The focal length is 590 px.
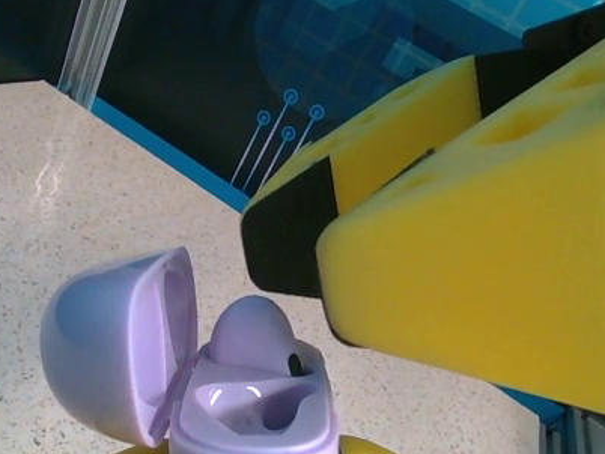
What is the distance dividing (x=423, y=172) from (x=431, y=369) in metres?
0.556

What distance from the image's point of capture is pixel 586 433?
25.07 inches

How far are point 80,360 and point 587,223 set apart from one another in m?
0.057

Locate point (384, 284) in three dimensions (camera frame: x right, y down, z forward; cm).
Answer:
(1.0, 0.7, 7.2)

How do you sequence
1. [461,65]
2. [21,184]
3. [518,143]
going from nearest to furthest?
[518,143] → [461,65] → [21,184]

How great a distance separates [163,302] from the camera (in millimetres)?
78

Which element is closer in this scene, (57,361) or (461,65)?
(57,361)

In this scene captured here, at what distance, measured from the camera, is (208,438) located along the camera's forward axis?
6.2 cm

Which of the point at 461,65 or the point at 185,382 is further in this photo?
the point at 461,65

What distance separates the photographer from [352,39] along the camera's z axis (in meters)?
0.661

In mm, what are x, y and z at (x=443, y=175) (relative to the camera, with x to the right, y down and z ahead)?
(16, -6, 70)

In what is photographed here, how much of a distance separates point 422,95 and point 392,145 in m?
0.012

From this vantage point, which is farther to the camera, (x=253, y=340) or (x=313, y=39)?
(x=313, y=39)

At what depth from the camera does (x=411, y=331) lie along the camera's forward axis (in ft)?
0.237

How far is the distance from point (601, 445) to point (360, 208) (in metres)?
0.674

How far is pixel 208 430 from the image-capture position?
0.208 feet

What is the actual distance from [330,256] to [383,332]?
0.46 inches

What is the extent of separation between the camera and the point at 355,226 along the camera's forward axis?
0.072 m

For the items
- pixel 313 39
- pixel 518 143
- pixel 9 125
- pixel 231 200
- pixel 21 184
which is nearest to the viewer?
pixel 518 143

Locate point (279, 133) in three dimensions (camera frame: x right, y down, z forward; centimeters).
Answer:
(-2.9, -11.3, 71.7)

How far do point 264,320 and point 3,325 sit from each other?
0.357m

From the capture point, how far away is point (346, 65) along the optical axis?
0.670 metres

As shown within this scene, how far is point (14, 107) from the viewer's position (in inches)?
25.03
